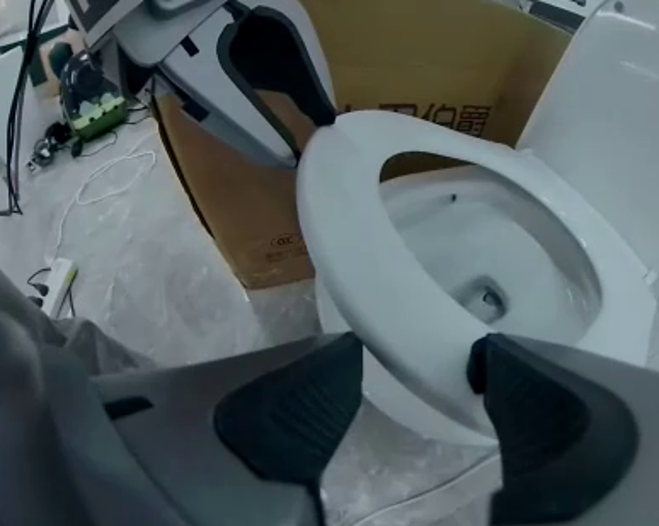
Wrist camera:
### i need the depth for pixel 239,348
Answer in meters.
Approximately 0.661 metres.

### i need the depth for pixel 343,343
Answer in meters.
Approximately 0.094 metres.

### i need the depth for pixel 481,261
Answer in meters.
Approximately 0.446 metres.

### i need the depth for pixel 608,102
Answer in meters.
Approximately 0.166 metres.

### i need the depth for pixel 508,314
Answer in meters.
Approximately 0.407 metres.

### i need the depth for pixel 235,269
Answer in meters.
Approximately 0.637 metres.

### the depth at pixel 651,186 (meters)?
Approximately 0.149 metres.

